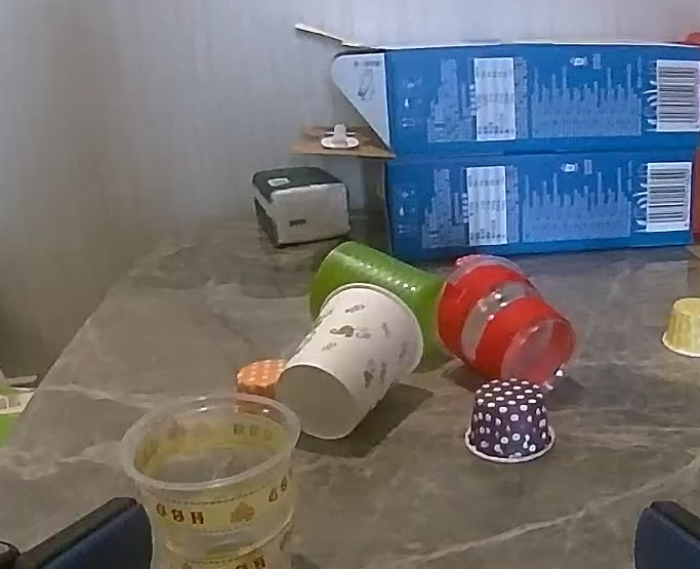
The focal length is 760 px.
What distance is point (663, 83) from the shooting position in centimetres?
66.1

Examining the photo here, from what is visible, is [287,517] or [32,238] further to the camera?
[32,238]

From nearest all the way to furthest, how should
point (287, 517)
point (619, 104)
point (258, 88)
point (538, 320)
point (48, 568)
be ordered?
point (48, 568) < point (287, 517) < point (538, 320) < point (619, 104) < point (258, 88)

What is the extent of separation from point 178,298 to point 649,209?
1.490 feet

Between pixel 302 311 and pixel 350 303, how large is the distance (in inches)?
7.28

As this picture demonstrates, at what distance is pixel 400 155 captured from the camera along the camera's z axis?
68.5cm

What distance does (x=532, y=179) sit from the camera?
0.69 metres

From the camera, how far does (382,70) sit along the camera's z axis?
658 mm

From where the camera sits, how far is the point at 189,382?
515 millimetres

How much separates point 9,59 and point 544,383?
79.6cm

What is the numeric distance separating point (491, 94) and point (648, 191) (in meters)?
0.18

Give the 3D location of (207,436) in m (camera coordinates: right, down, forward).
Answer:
(-0.060, 0.063, 0.314)

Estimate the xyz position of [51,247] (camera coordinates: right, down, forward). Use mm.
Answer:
(-400, -53, 971)

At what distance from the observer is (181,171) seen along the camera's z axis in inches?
37.20

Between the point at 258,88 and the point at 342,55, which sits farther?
the point at 258,88

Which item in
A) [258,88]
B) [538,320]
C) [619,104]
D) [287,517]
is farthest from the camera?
[258,88]

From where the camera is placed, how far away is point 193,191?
37.53 inches

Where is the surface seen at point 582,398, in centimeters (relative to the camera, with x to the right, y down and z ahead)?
(13.9, 6.8, 44.1)

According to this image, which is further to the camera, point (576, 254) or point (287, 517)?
point (576, 254)

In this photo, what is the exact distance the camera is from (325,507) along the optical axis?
14.27 inches

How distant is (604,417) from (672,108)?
1.270 feet

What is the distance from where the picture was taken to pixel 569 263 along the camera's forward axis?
68.7cm

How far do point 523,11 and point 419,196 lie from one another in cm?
35.2
